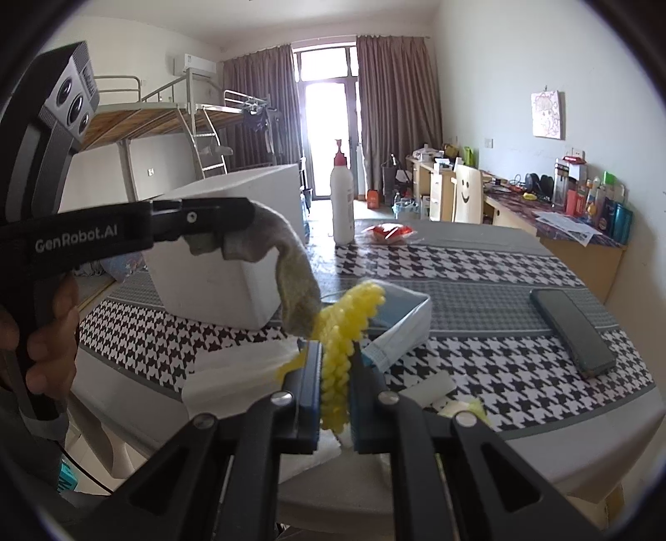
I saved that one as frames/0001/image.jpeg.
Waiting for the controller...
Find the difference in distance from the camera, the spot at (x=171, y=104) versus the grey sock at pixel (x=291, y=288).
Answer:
Around 1.13 metres
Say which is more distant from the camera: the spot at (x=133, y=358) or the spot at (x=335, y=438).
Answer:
The spot at (x=133, y=358)
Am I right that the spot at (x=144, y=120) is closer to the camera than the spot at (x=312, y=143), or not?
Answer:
Yes
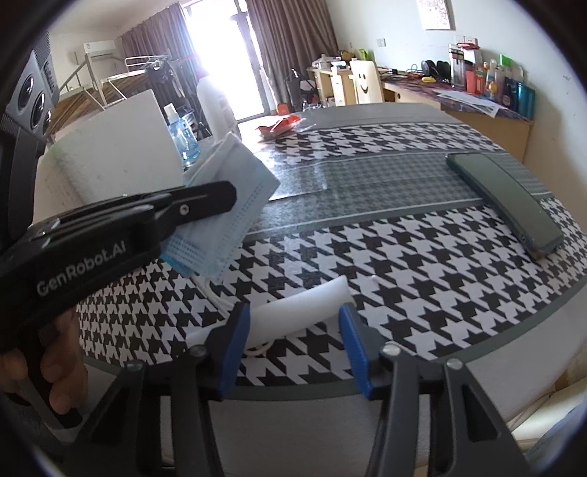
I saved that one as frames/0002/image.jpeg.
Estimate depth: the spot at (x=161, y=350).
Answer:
Around 0.13 metres
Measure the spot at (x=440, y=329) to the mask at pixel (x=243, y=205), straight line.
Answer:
Around 0.14 metres
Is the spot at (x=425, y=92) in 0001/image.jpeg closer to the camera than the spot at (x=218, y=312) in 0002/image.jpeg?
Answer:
No
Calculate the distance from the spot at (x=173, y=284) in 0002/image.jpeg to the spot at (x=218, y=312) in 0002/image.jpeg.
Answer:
Around 0.06 metres
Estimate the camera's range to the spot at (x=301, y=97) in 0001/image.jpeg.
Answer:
Around 3.13 metres
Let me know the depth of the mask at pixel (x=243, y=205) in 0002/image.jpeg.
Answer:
Around 0.13 metres
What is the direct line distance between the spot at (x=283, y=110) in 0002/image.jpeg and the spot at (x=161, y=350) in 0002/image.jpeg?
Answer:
Around 3.45 metres
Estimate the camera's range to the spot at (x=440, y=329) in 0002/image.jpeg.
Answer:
Around 0.11 metres
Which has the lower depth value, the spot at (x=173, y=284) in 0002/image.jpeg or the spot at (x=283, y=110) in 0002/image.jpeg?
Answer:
The spot at (x=173, y=284) in 0002/image.jpeg
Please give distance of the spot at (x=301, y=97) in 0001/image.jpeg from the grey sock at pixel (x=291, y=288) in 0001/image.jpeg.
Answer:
Around 4.16 metres
